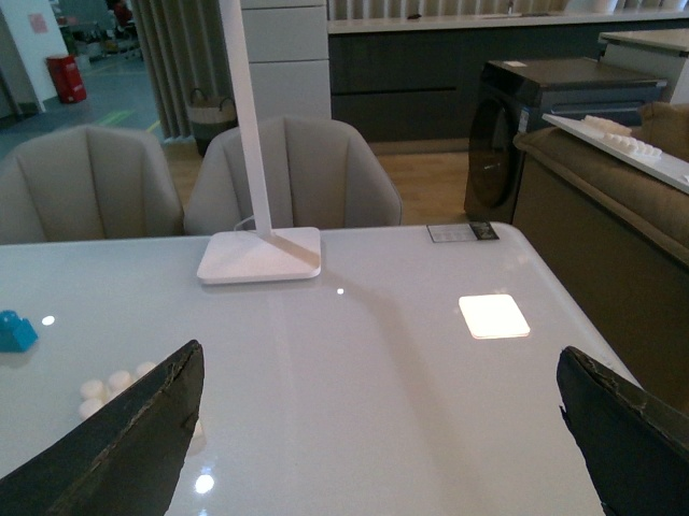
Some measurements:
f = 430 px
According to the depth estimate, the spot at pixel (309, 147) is 1.065 meters from the camera.
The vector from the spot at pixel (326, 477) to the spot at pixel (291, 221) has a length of 0.750 meters.
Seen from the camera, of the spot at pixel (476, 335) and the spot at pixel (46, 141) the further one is the spot at pixel (46, 141).
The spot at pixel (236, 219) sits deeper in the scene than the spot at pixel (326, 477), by 0.555 meters.
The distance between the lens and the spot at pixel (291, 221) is 1.114 meters.
